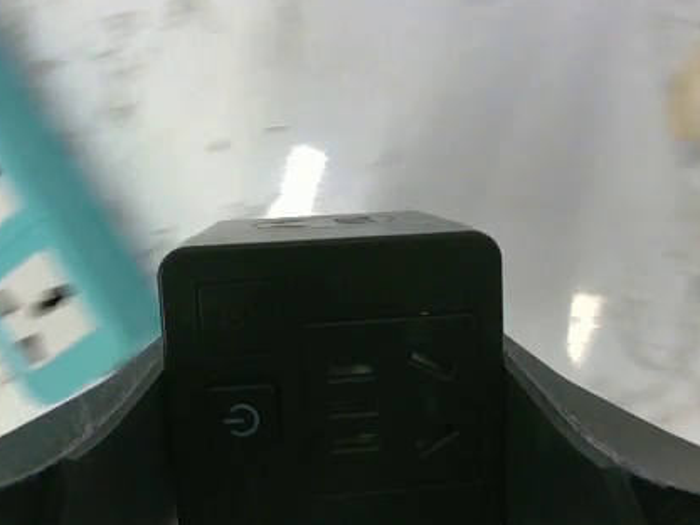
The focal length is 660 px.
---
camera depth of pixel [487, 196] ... 0.22 metres
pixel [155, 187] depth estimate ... 0.25 metres
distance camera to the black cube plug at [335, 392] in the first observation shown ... 0.12 metres
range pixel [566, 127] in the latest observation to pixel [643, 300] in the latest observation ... 0.06 metres
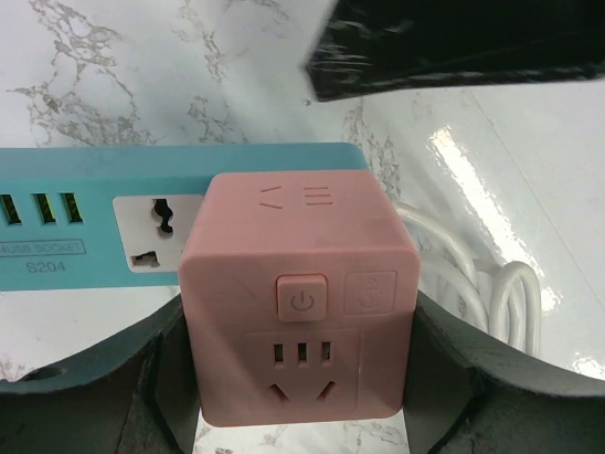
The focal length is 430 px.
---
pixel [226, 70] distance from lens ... 0.22 metres
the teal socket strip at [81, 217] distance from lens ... 0.16 metres
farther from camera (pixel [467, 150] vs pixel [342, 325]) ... pixel [467, 150]
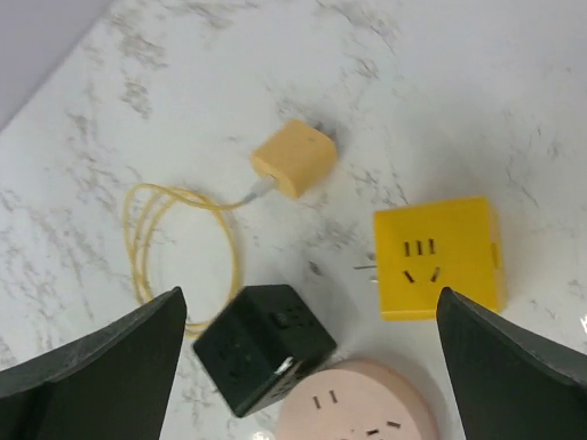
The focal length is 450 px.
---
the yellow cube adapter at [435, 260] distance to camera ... 0.22 metres
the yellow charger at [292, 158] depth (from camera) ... 0.29 metres
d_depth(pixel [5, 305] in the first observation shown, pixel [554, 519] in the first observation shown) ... 0.14 metres
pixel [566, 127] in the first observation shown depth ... 0.21 metres
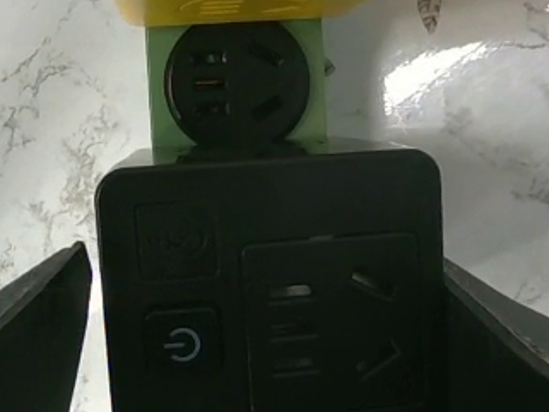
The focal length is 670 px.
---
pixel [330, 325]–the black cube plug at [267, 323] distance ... 0.01 metres
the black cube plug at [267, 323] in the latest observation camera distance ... 0.12 metres
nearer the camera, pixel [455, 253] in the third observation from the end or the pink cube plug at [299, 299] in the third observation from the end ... the pink cube plug at [299, 299] in the third observation from the end
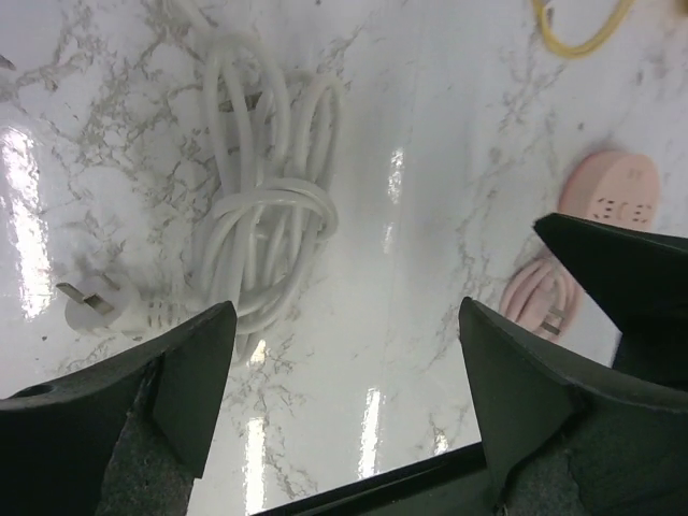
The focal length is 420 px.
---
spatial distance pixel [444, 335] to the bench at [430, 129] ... 0.17 metres
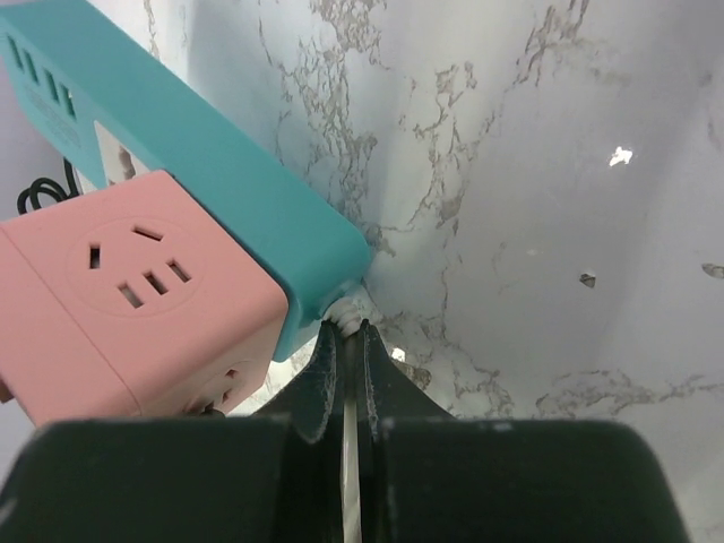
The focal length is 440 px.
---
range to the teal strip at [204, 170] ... 0.13 metres
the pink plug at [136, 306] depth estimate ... 0.10 metres
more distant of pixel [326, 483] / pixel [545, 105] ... pixel [545, 105]
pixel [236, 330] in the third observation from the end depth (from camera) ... 0.12 metres
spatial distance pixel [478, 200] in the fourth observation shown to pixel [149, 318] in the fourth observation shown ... 0.10 metres
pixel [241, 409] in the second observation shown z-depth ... 0.12 metres
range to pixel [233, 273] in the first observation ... 0.11 metres
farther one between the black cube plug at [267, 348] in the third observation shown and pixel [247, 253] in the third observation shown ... pixel [247, 253] in the third observation shown
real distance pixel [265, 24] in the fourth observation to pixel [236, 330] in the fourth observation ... 0.07 metres
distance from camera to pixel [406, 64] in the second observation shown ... 0.11 metres
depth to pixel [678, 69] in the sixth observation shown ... 0.08 metres
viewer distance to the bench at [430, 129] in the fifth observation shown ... 0.29 metres
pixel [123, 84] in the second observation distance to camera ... 0.23 metres
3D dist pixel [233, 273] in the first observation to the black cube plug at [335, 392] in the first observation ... 0.03 metres
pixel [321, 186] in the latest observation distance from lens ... 0.16 metres
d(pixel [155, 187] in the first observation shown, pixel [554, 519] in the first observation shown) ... 0.19 metres
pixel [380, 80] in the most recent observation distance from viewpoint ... 0.13 metres
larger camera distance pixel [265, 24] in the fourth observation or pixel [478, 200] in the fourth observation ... pixel [478, 200] in the fourth observation
